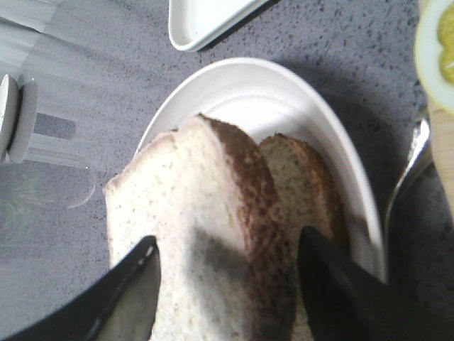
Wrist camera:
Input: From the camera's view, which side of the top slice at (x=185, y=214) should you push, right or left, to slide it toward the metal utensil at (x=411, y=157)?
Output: left
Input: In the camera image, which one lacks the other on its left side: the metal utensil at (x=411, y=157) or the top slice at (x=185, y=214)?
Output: the top slice
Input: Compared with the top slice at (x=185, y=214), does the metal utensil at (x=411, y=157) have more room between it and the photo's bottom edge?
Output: yes
